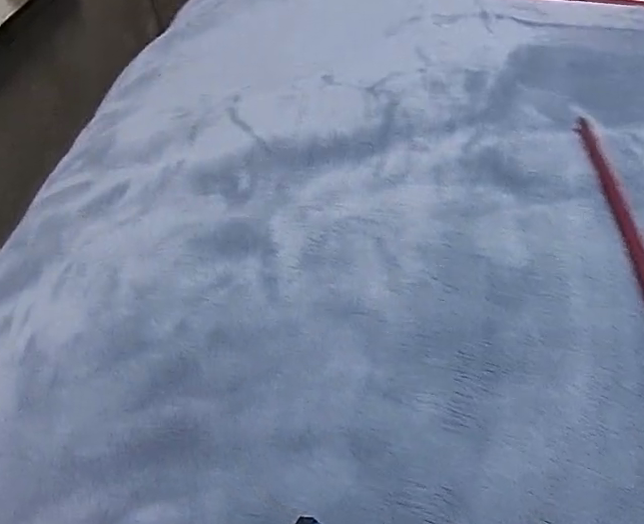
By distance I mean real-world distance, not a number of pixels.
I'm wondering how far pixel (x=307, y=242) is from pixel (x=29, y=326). About 11.5 cm, straight-line.
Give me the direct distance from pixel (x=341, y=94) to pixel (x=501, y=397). approx 17.0 cm
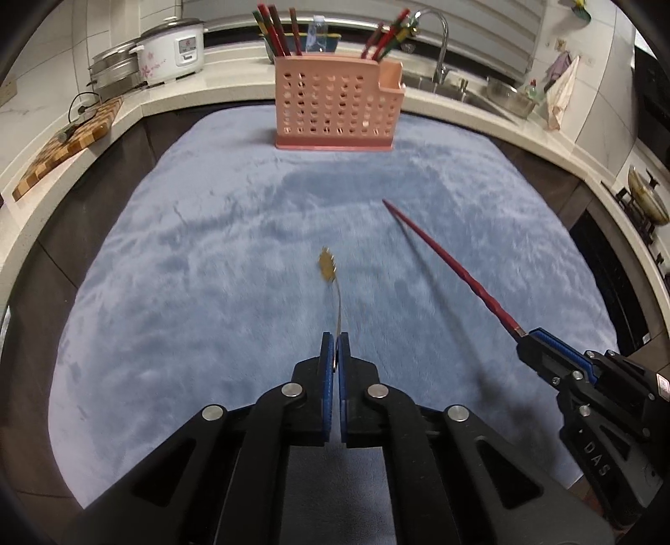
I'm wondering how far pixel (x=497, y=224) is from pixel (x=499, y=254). About 5.6 cm, straight-line.
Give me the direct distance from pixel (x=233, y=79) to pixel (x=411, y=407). approx 74.7 cm
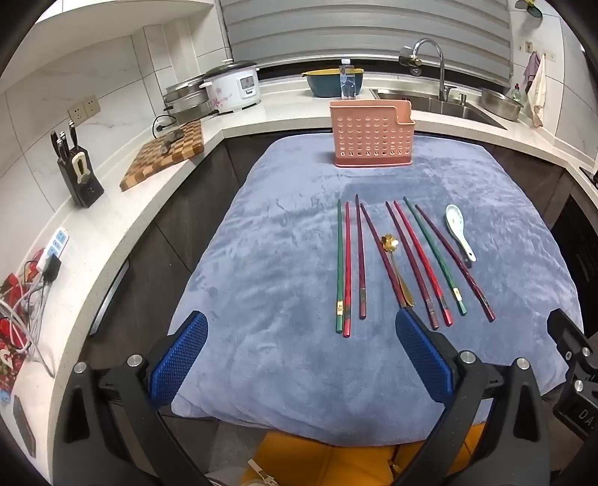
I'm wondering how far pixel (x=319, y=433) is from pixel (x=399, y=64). About 149.3 cm, straight-line.
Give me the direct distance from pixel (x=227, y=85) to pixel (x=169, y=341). approx 101.7 cm
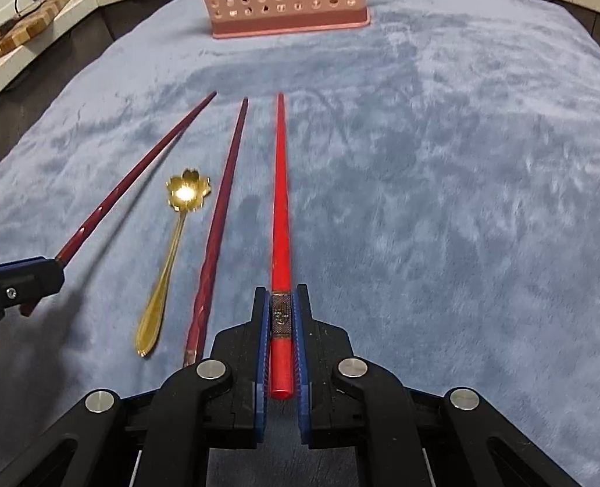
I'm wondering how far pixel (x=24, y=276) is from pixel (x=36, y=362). About 7.4 cm, straight-line.
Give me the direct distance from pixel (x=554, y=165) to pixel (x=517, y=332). approx 12.4 cm
